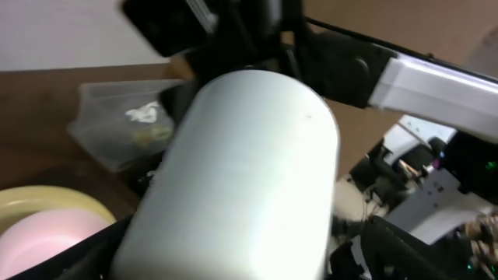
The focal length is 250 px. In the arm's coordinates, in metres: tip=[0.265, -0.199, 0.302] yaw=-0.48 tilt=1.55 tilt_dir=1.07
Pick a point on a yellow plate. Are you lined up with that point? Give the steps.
Yellow plate: at (25, 201)
Where the gripper would land if lowered vertically: (248, 229)
Gap right in the image ≈ -0.167 m
Gap up in the image ≈ 0.189 m
Image right, in the arm's axes = (cos(yaw), sin(yaw)) = (cos(-0.48), sin(-0.48)) = (0.887, -0.462)
Image up, in the arm's axes = (-sin(yaw), cos(yaw)) = (0.462, 0.887)
Move = gap right × image right + gap up × image up = -0.167 × (0.887, -0.462) + 0.189 × (0.462, 0.887) = (-0.061, 0.245) m
Target = tip + move = (0.265, -0.199) + (-0.061, 0.245) = (0.204, 0.046) m
Length of the move = √((-0.061)² + 0.245²) = 0.252 m
Lined up (within 0.02 m)? 0.252 ≥ 0.02, so no
